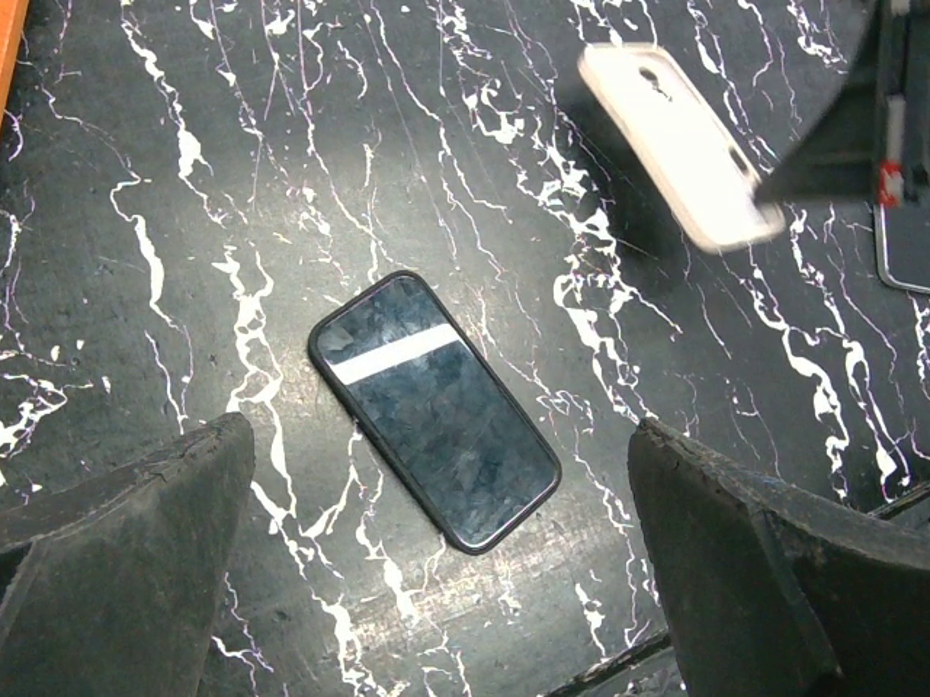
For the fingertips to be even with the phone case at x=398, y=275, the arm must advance 176 mm.
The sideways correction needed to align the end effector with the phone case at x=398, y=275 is 26 mm left.
